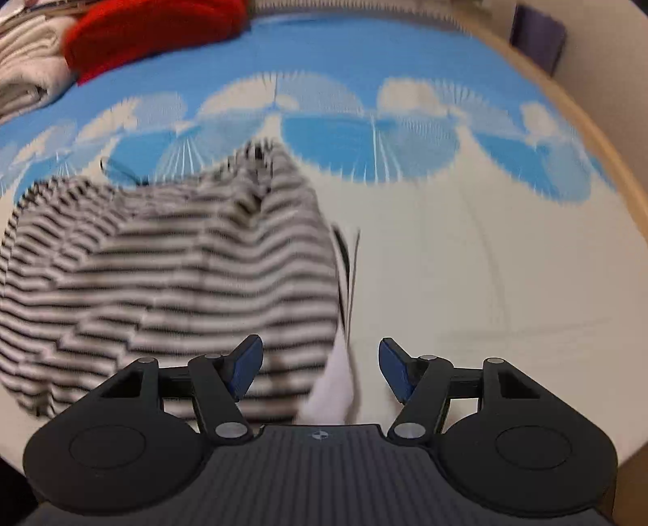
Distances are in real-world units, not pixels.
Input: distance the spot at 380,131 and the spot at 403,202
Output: Roughly 5.4 inches.
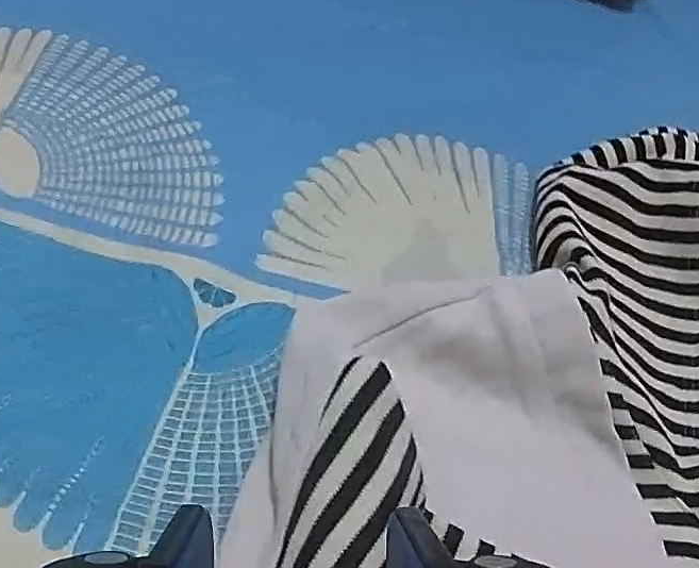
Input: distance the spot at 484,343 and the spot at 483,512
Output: Roughly 3.2 inches.
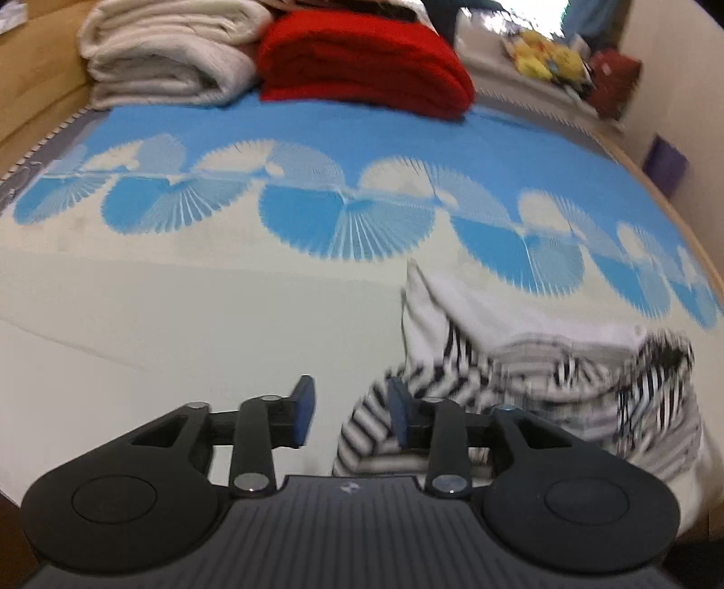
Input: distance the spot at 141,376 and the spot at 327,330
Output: Roughly 7.9 inches.
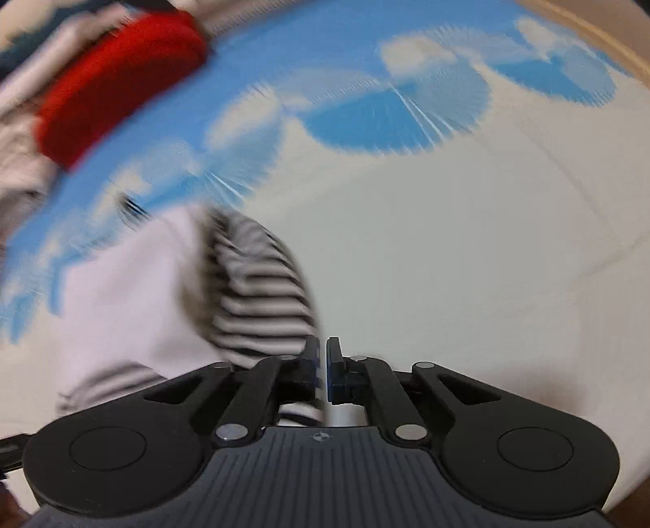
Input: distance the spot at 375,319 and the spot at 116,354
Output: Roughly 7.9 inches.
